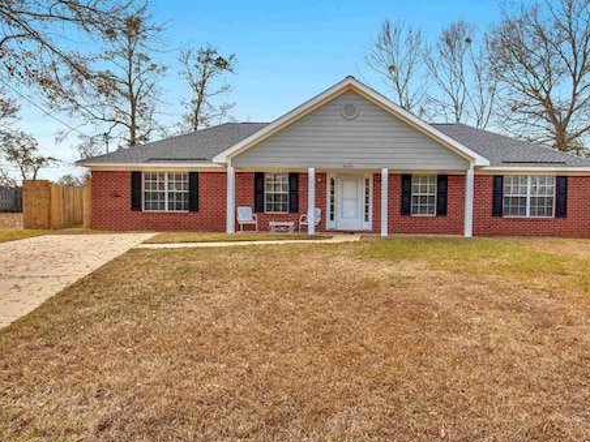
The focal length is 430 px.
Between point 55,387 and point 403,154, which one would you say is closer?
point 55,387

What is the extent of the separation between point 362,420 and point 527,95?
2624 cm

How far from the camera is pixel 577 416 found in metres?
2.87

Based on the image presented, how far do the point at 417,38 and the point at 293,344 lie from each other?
27.0 meters

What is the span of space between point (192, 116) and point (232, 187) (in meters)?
17.4

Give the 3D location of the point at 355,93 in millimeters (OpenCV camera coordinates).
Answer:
(1987, -4104, 13791)

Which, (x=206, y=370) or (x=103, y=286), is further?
(x=103, y=286)

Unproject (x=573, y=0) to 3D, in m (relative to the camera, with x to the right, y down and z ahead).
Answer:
(15.47, -12.26, 22.53)

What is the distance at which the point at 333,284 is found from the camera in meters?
6.65

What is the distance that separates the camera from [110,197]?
1631 centimetres

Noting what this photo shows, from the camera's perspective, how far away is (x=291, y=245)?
34.9 feet

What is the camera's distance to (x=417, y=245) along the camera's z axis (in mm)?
10676

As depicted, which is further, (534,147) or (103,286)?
(534,147)

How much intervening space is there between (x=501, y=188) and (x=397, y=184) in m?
3.64

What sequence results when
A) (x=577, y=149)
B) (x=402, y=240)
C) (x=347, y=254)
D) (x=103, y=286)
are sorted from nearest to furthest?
(x=103, y=286) → (x=347, y=254) → (x=402, y=240) → (x=577, y=149)

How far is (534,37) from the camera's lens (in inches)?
924

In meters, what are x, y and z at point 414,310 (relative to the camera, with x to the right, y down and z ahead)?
(1.51, 1.13, 5.29)

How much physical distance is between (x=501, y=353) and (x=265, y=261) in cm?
524

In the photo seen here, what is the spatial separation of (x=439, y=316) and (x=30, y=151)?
37.8 m

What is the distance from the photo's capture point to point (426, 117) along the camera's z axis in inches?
1074

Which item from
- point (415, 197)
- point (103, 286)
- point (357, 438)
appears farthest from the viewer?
point (415, 197)

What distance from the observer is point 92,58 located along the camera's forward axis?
7.10m

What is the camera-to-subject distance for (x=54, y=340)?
474cm
